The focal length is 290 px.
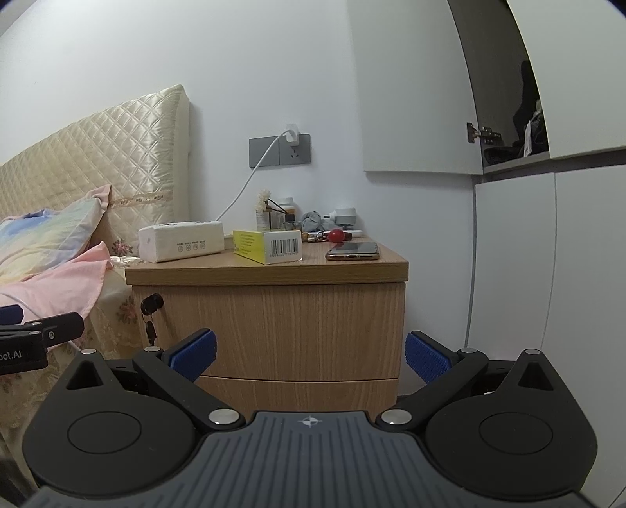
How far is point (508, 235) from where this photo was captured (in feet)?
1.874

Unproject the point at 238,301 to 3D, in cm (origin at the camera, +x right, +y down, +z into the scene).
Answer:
(-9.4, 5.2, 37.7)

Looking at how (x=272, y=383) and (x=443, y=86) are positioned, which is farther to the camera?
(x=443, y=86)

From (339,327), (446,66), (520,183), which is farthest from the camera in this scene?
(446,66)

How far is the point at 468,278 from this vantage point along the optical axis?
78.3 centimetres

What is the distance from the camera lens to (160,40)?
712 millimetres

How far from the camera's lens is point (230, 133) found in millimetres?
770

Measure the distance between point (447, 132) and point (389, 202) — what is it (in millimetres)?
269

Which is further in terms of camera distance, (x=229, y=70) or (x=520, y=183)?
(x=229, y=70)

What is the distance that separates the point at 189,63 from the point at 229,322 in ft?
2.788

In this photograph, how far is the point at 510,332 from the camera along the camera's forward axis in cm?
55.4

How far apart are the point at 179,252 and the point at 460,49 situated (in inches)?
37.31

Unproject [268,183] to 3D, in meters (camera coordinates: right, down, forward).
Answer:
(-0.113, -0.216, 0.787)

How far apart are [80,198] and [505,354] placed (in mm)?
1258

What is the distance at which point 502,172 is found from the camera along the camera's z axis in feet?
2.013

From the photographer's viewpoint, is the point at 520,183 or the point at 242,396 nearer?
the point at 242,396

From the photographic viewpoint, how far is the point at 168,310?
0.388 m

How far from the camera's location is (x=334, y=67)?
71.5 cm

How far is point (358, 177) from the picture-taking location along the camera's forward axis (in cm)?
76.7

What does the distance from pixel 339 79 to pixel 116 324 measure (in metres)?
0.821

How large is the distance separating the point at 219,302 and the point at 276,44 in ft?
2.596

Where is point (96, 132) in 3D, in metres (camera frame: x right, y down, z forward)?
(-0.663, -0.404, 0.665)

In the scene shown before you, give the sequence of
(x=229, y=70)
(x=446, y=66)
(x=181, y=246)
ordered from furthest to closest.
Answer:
(x=229, y=70)
(x=446, y=66)
(x=181, y=246)
